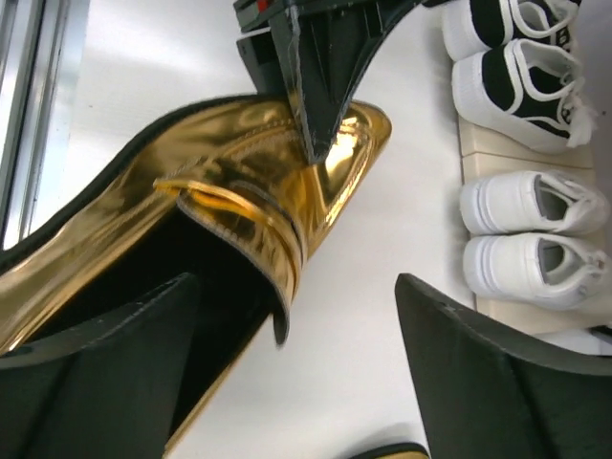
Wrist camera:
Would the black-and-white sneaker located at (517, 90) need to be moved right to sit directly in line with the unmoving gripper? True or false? False
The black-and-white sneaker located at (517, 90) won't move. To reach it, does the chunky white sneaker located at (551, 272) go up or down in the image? Up
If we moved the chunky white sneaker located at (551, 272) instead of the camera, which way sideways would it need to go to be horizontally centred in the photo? Left
